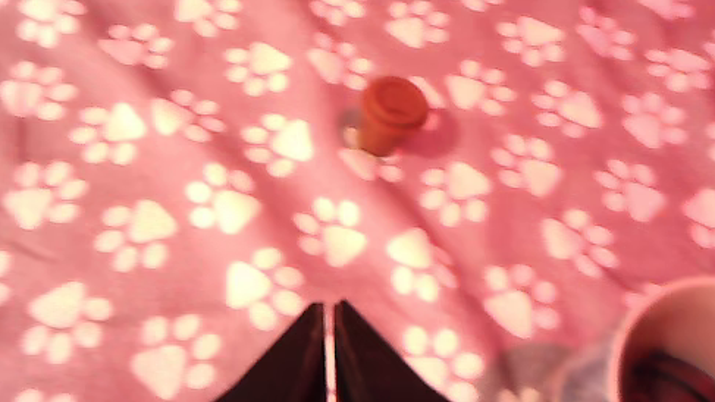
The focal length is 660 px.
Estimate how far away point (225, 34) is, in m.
0.335
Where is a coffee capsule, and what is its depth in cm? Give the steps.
Position in the image: (392, 112)
Edge pixels: (359, 142), (415, 86)
Apparent size = √((415 - 359)² + (142 - 86)²) = 79 px
True size ≈ 3.5 cm
Depth = focal length × true size / apparent size = 660 × 3.5 / 79 = 29.2 cm
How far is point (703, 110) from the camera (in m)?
0.337
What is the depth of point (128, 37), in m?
0.328
